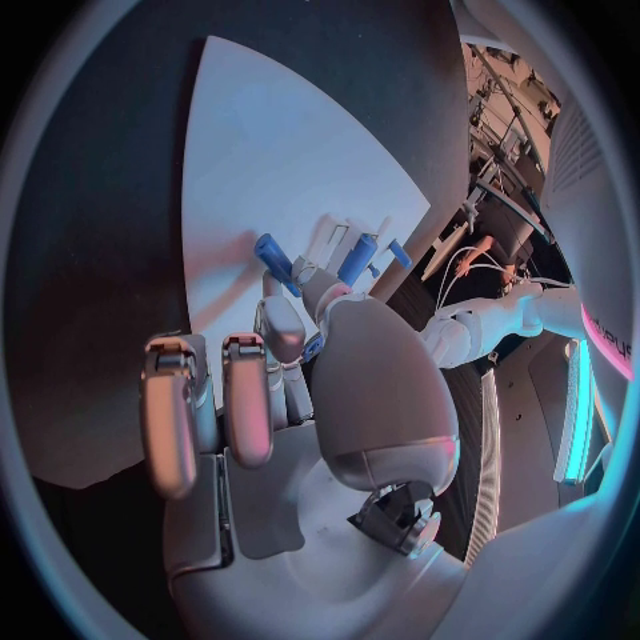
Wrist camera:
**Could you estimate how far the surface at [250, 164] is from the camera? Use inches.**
About 3.0in.

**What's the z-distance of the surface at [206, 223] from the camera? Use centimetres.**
Close to 8.3cm.

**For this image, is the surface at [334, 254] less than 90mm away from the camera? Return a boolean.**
false

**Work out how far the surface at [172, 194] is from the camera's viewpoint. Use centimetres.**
Roughly 6.2cm.

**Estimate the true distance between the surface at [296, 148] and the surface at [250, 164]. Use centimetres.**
approx 2.9cm

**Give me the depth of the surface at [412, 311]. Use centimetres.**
Approximately 189.8cm.

